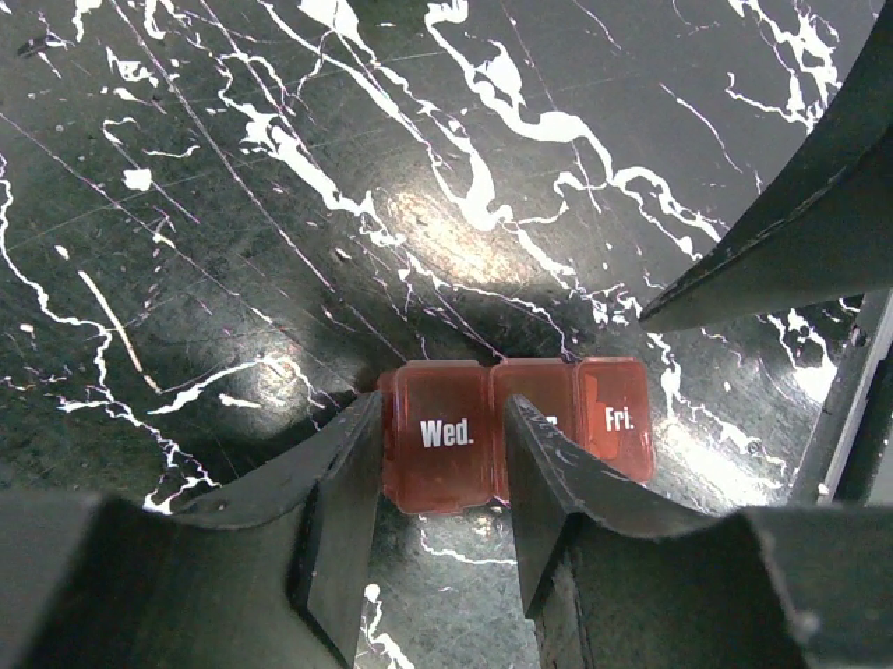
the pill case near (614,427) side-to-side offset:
right 5.2 cm
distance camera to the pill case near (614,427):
16.3 cm
